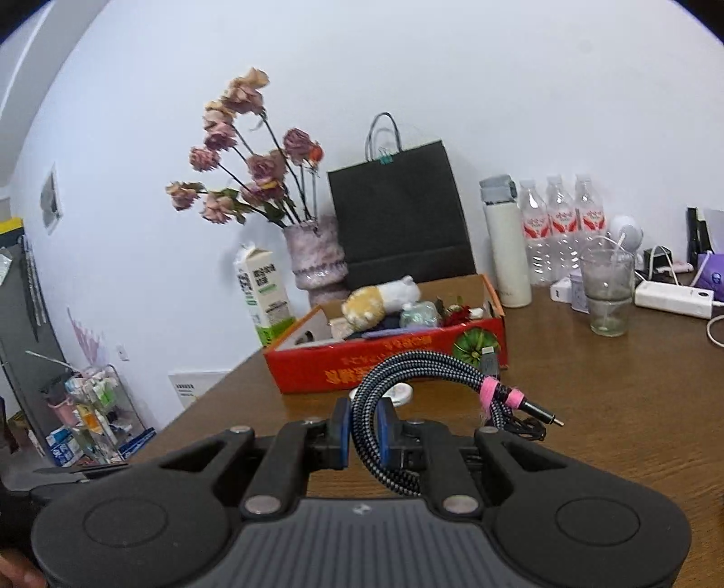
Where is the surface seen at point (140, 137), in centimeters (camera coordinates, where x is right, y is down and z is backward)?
(-79.1, -67.1, -85.7)

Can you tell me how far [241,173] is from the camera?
0.790 metres

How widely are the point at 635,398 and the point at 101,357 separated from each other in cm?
211.8

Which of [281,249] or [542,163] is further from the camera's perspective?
[281,249]

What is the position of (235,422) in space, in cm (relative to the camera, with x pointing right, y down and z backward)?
(-18.2, 13.7, -44.2)

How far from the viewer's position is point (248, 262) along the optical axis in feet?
2.130

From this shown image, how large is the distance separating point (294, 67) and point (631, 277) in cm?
83.2

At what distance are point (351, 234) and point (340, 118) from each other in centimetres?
29.4

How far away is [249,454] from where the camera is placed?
0.081 meters

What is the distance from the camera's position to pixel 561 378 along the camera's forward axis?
33.3 cm

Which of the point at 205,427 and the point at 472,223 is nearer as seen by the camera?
the point at 205,427

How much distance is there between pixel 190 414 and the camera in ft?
1.643

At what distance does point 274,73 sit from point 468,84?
0.480 metres

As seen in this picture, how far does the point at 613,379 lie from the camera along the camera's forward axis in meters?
0.293

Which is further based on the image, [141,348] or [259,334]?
[141,348]

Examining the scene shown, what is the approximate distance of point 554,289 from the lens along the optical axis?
0.538 metres

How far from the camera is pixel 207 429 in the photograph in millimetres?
441

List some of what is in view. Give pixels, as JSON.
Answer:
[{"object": "braided cable", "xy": [421, 366]}]
